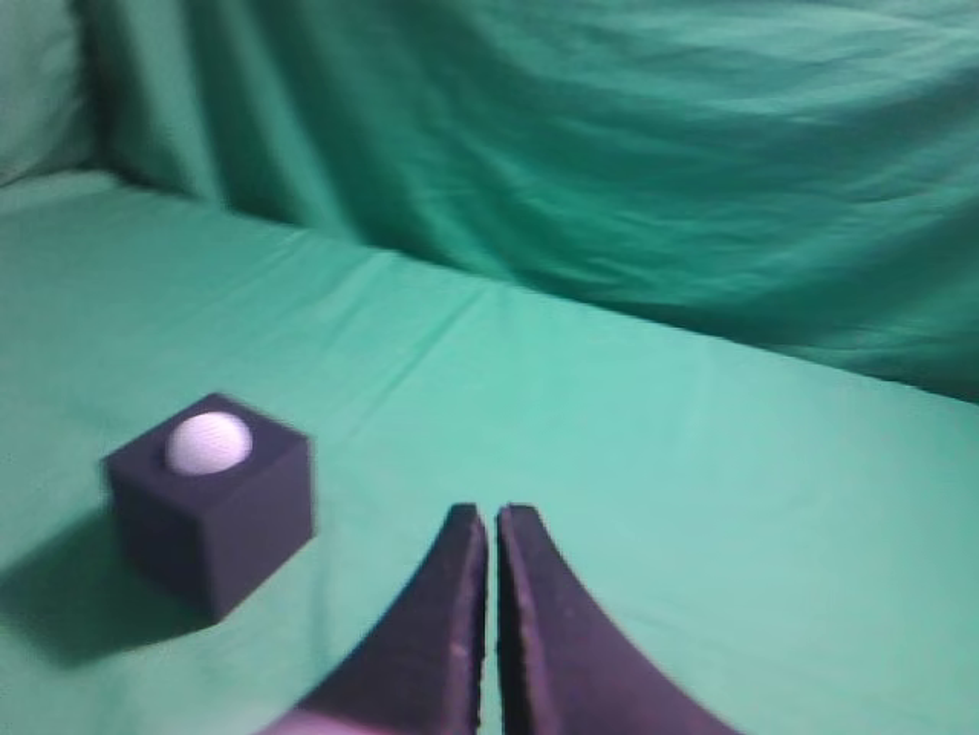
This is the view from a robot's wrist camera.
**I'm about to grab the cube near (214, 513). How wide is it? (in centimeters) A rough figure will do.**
12 centimeters

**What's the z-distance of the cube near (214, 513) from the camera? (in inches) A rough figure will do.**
15 inches

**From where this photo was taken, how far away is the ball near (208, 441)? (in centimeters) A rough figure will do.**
41 centimeters

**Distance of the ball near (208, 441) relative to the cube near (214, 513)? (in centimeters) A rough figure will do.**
4 centimeters

